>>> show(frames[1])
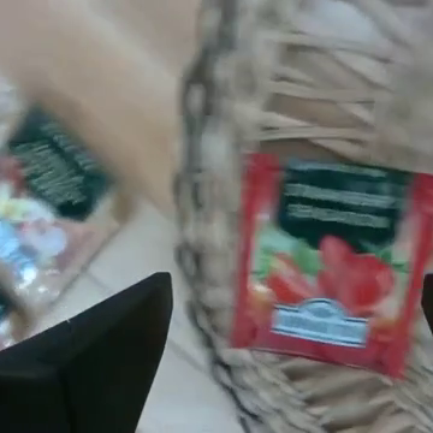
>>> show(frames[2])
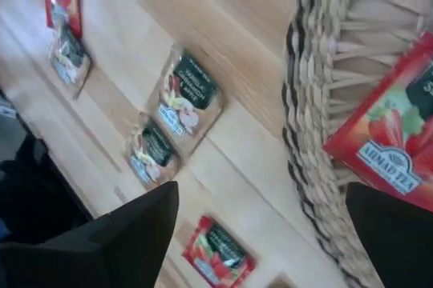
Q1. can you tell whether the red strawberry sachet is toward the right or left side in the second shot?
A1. Right

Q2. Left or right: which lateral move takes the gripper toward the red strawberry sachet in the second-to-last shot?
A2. Right

